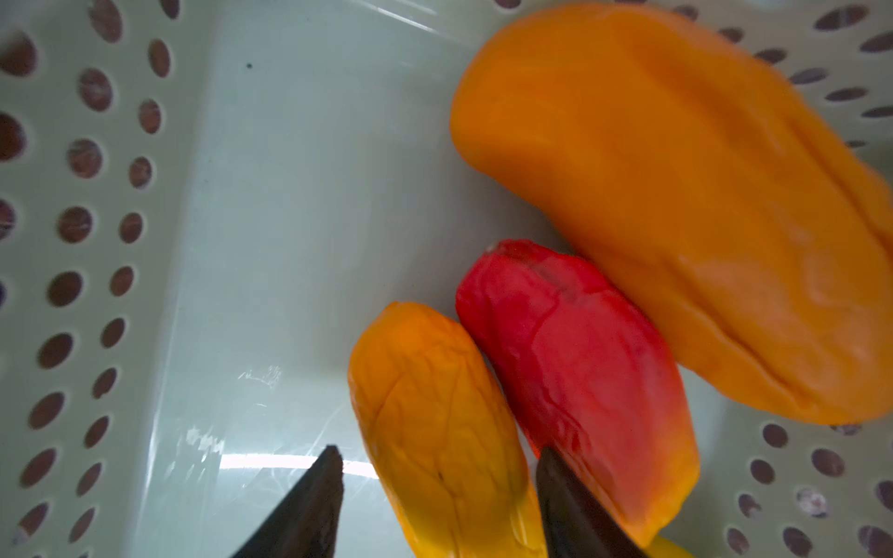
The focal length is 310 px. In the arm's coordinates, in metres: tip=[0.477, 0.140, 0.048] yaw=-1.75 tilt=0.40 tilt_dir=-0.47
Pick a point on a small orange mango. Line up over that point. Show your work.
Small orange mango: at (435, 401)
Going straight down, the gripper lands at: (438, 459)
Error right in the image ~ -0.002 m
Error up in the image ~ 0.023 m
Image right, in the arm's axes = (cos(yaw), sin(yaw)) = (cos(-1.75), sin(-1.75)) = (-0.178, -0.984)
Image up, in the arm's axes = (-sin(yaw), cos(yaw)) = (0.984, -0.178)
Move = error right * image right + error up * image up = -0.002 * (-0.178, -0.984) + 0.023 * (0.984, -0.178) = (0.023, -0.002) m
Target = tip + move = (0.477, 0.140) + (0.023, -0.002) = (0.500, 0.138) m
Distance to move = sqrt(0.023**2 + (-0.002)**2) = 0.023 m
Lined up already (within 0.02 m)? 0.023 >= 0.02, so no
